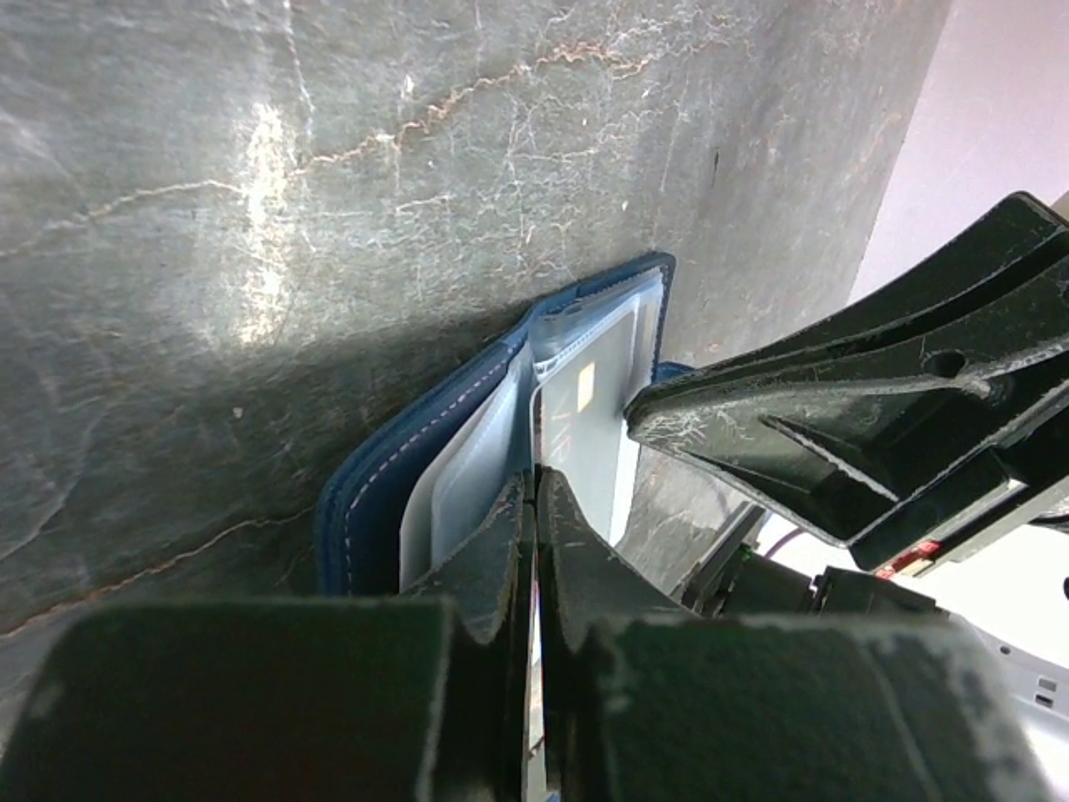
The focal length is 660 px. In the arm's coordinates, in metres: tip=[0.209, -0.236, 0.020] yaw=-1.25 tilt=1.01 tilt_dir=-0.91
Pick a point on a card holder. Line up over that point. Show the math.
Card holder: at (426, 485)
Spot straight below the gripper: (480, 465)
Offset right in the image ≈ -0.034 m
Offset up in the image ≈ 0.025 m (measured parallel to the ground, though from here the point appears below the landing spot)
Image right, in the arm's axes = (cos(yaw), sin(yaw)) = (cos(-1.25), sin(-1.25)) = (0.315, -0.949)
Image up, in the arm's axes = (-sin(yaw), cos(yaw)) = (0.949, 0.315)
Move = offset right · image right + offset up · image up = -0.034 · (0.315, -0.949) + 0.025 · (0.949, 0.315) = (0.013, 0.040) m
New position = tip + move = (0.209, -0.236) + (0.013, 0.040) = (0.222, -0.196) m
Distance to move = √(0.013² + 0.040²) = 0.042 m
Lined up to begin with (within 0.02 m)? 0.042 ≥ 0.02, so no
